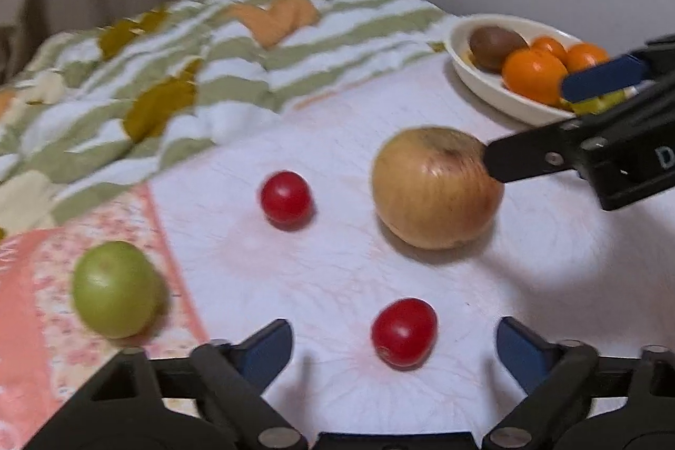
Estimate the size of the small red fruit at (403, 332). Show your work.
Real size ≈ 3.3 cm
Edge pixels: (388, 363), (420, 300)
Size in the image = √((420 − 388)² + (363 − 300)²) = 71 px
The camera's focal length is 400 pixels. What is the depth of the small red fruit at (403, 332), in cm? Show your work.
Depth = focal length × real size ÷ size in the image = 400 × 3.3 ÷ 71 = 18.6 cm
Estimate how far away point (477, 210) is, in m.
0.191
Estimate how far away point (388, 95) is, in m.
0.317
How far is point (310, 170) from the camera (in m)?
0.257
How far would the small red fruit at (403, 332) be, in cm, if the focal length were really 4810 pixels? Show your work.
Depth = focal length × real size ÷ size in the image = 4810 × 3.3 ÷ 71 = 223.6 cm
